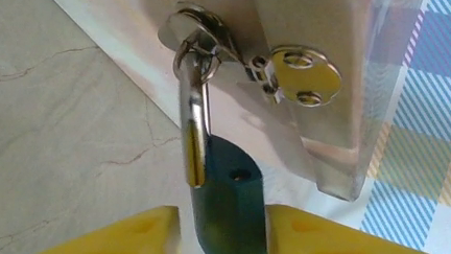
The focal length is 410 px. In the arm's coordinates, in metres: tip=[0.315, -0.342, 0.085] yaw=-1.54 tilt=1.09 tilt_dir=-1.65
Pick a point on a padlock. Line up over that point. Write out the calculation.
Padlock: pixel (229, 211)
Spot straight below the gripper: (24, 140)
Gap right in the image ≈ -0.004 m
Gap up in the image ≈ 0.012 m (measured in the arm's xy plane; from this camera angle, the point appears below the landing spot)
Image right, in the arm's axes = (cos(yaw), sin(yaw)) = (cos(-1.54), sin(-1.54)) = (0.031, -1.000)
Image up, in the arm's axes = (-sin(yaw), cos(yaw)) = (1.000, 0.031)
Move = gap right * image right + gap up * image up = -0.004 * (0.031, -1.000) + 0.012 * (1.000, 0.031) = (0.012, 0.004) m
New position = tip + move = (0.315, -0.342) + (0.012, 0.004) = (0.327, -0.338) m
Distance to move = sqrt(0.012^2 + 0.004^2) = 0.013 m
Lined up before moving (within 0.02 m)? 0.013 < 0.02, so yes
